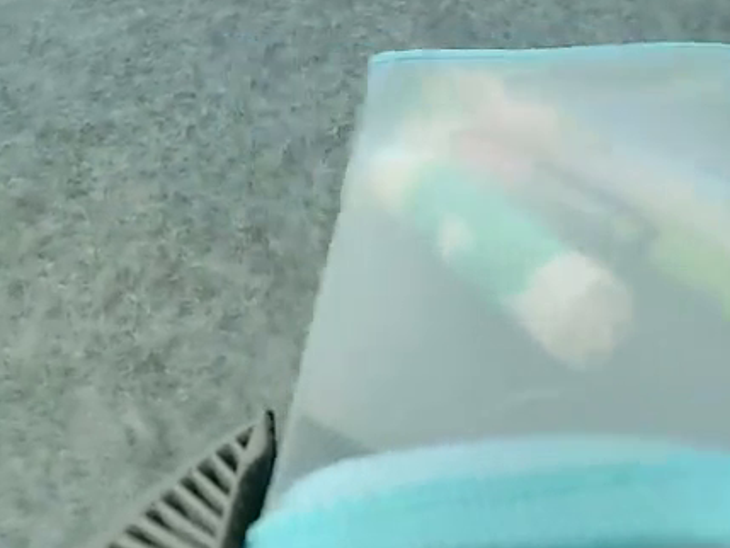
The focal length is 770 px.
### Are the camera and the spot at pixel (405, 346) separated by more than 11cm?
yes

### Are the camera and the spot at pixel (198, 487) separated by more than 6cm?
yes

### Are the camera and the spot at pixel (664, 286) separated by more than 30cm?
no

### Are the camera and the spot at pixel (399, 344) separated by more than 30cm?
no

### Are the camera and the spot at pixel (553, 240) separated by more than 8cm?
yes

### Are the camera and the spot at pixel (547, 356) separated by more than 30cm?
no

